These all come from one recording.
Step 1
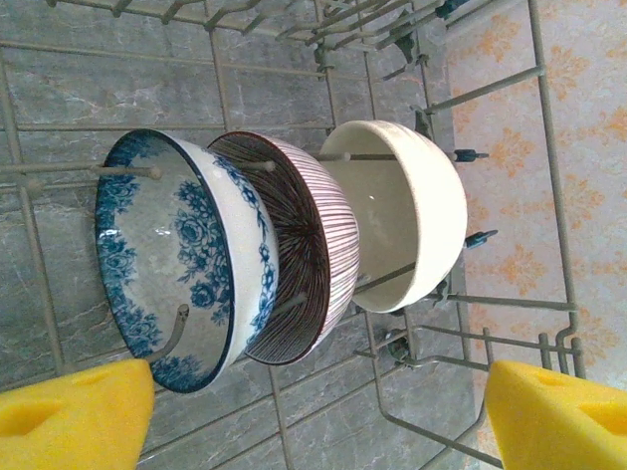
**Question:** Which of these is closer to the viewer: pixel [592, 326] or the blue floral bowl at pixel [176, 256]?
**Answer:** blue floral bowl at pixel [176, 256]

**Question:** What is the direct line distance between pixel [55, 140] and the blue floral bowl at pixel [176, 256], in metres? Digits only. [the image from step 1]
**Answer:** 0.094

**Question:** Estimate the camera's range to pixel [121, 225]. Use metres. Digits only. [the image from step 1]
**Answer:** 0.210

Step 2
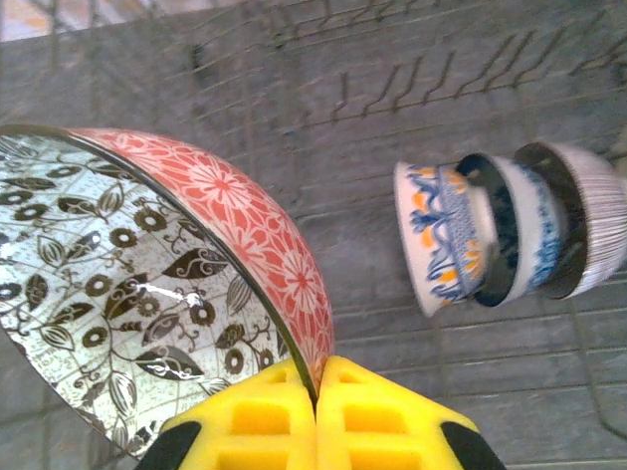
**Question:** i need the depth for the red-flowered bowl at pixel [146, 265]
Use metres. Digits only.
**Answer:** 0.148

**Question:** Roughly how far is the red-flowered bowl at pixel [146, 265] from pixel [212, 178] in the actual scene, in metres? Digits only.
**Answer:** 0.080

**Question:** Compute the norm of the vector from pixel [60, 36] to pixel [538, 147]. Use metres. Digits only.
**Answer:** 0.609

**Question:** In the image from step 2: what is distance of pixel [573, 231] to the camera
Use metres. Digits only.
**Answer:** 0.239

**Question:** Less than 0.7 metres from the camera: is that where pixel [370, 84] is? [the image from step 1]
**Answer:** yep

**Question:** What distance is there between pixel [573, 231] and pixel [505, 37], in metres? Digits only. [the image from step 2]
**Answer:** 0.263

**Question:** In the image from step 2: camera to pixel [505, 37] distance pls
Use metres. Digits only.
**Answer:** 0.400

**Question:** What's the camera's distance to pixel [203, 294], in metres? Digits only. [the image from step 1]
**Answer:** 0.215

